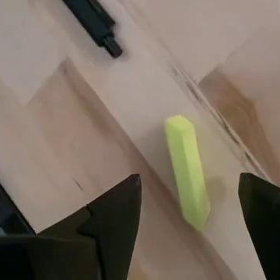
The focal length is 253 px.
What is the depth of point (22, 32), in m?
0.141
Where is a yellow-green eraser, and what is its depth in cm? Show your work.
Location: (187, 171)
Endpoints: (176, 115), (200, 231)
Apparent size = √((200 - 176)² + (231 - 115)²) = 118 px
Physical size ≈ 5.8 cm
Depth = focal length · physical size / apparent size = 253 · 5.8 / 118 = 12.4 cm
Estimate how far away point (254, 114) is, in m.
0.113
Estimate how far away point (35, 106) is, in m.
0.147
